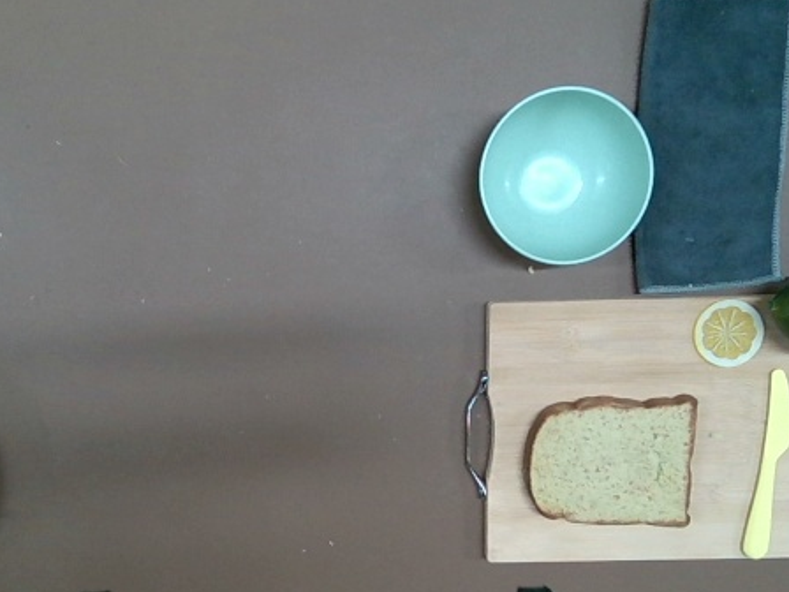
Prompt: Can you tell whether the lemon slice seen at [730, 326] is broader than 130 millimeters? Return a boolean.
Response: False

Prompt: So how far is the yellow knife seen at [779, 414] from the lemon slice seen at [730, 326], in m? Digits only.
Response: 0.093

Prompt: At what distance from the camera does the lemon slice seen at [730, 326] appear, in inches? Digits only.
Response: 22.6

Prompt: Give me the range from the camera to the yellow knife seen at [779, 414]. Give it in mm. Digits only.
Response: 589

